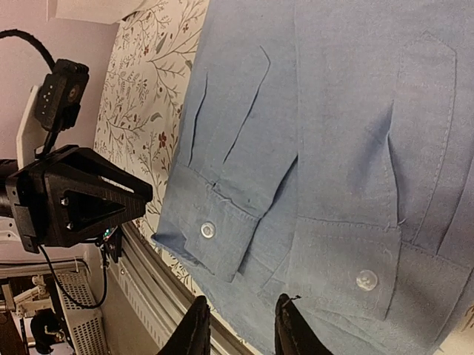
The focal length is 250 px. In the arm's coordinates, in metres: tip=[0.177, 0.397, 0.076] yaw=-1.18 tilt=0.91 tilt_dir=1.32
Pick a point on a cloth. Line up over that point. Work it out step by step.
Cloth: at (356, 88)
Spot straight below the gripper: (312, 270)
Error right in the picture ≈ 0.031 m
Error up in the picture ≈ 0.098 m
Picture right, in the arm's axes = (cos(yaw), sin(yaw)) = (cos(-1.18), sin(-1.18)) = (0.381, -0.925)
Picture up, in the arm's axes = (-sin(yaw), cos(yaw)) = (0.925, 0.381)
Move = error right × picture right + error up × picture up = 0.031 × (0.381, -0.925) + 0.098 × (0.925, 0.381) = (0.102, 0.009) m
Goal = tip + move = (0.177, 0.397) + (0.102, 0.009) = (0.279, 0.406) m
Distance to move = √(0.102² + 0.009²) = 0.102 m
Lined up to begin with (within 0.02 m)? 0.102 ≥ 0.02, so no
